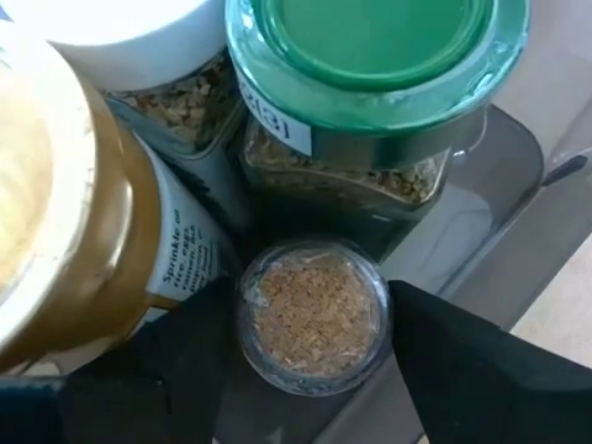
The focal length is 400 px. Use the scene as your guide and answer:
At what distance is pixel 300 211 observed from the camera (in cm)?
10.8

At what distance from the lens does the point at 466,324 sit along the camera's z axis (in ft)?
0.26

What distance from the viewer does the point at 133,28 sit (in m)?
0.06

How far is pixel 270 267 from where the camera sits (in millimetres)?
95

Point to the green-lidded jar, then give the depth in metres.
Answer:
(370, 91), 0.057 metres

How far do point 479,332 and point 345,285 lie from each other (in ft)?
0.10

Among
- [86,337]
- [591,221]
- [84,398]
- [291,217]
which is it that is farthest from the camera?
[591,221]

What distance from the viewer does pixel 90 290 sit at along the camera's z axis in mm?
54

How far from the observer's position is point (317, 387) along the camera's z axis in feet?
0.30

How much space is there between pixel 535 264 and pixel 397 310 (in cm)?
8.9

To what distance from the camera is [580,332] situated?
0.495 feet

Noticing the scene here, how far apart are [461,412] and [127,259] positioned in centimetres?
6.4

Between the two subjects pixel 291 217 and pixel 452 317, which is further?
pixel 291 217

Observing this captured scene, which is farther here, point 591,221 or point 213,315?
point 591,221

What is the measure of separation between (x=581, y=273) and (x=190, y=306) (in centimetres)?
15.0

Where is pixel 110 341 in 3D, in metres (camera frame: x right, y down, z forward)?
(-0.033, 0.021, 0.068)

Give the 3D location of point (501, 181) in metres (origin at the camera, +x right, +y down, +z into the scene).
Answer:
(0.083, -0.016, 0.167)

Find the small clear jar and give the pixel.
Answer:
[315, 313]

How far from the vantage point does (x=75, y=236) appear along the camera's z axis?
0.158 ft
